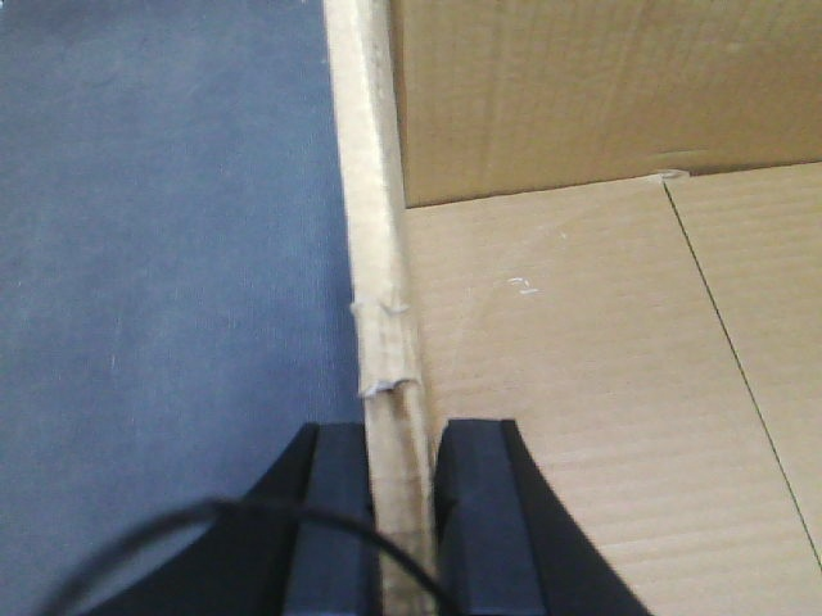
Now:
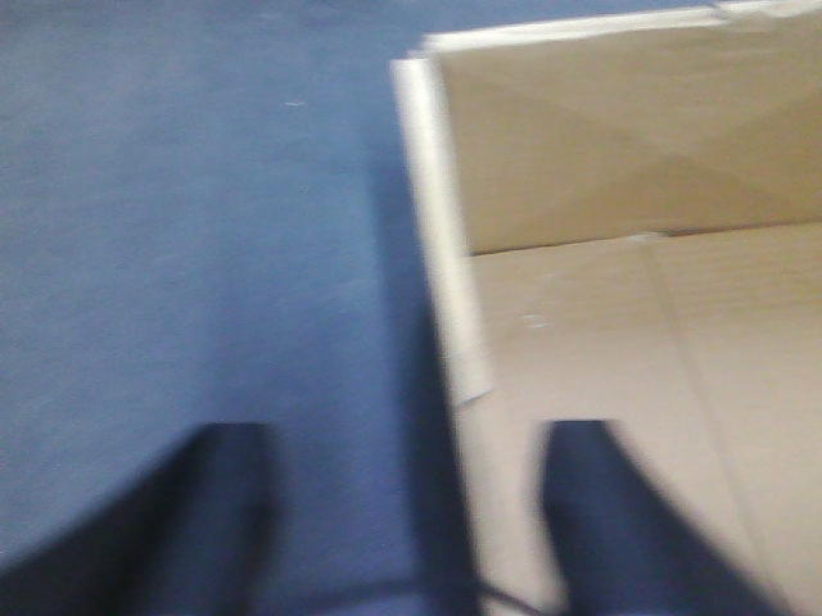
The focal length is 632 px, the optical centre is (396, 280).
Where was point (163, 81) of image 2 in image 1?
[154, 166]
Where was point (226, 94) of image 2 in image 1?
[217, 178]
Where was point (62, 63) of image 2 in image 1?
[53, 148]
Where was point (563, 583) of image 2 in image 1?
on the gripper
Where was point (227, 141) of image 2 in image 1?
[217, 228]
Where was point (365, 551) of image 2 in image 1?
out of view
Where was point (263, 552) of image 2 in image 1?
on the gripper
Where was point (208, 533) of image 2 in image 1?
on the gripper
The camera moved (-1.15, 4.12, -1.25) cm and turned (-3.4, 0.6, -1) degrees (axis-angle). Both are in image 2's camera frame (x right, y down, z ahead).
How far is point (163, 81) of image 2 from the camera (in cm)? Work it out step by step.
Match in image 1: (154, 166)
Lens distortion: small
Corrected for the turn = (154, 166) rotated by (3.4, -0.6, 1) degrees = (146, 122)
Shift in y = 122 - 81 = 41 px
Pixels from centre = 122 - 280 = -158 px
Depth = (focal length * move down - pixels from centre * move ahead) / shift = (632 * 4.12 - (-158) * (-1.25)) / 41 = (2603.84 - 197.5) / 41 = 2406.34 / 41 = 58.7 cm
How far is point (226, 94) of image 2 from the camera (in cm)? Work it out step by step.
Match in image 1: (217, 178)
Lens distortion: small
Corrected for the turn = (217, 178) rotated by (3.4, -0.6, 1) degrees = (210, 135)
Shift in y = 135 - 94 = 41 px
Pixels from centre = 135 - 280 = -145 px
Depth = (focal length * move down - pixels from centre * move ahead) / shift = (632 * 4.12 - (-145) * (-1.25)) / 41 = (2603.84 - 181.25) / 41 = 2422.59 / 41 = 59.1 cm
